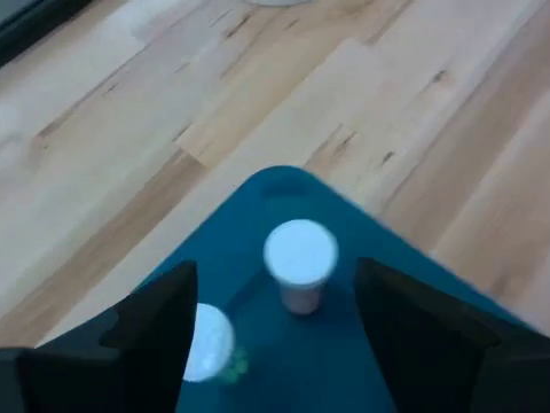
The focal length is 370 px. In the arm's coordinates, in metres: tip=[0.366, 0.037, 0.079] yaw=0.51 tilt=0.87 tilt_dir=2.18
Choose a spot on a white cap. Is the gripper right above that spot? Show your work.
White cap: pixel (300, 247)
Spot straight below the gripper: (280, 335)
Offset right in the picture ≈ 0.010 m
Offset up in the picture ≈ 0.020 m
Picture right, in the arm's axes = (cos(yaw), sin(yaw)) = (cos(0.51), sin(0.51)) = (0.873, 0.488)
Picture up, in the arm's axes = (-sin(yaw), cos(yaw)) = (-0.488, 0.873)
Move = offset right * picture right + offset up * picture up = 0.010 * (0.873, 0.488) + 0.020 * (-0.488, 0.873) = (-0.001, 0.022) m
Goal = tip + move = (0.366, 0.037) + (-0.001, 0.022) = (0.365, 0.059) m
Distance to move = sqrt((-0.001)^2 + 0.022^2) = 0.022 m
Lined up (within 0.02 m)? 0.022 >= 0.02, so no
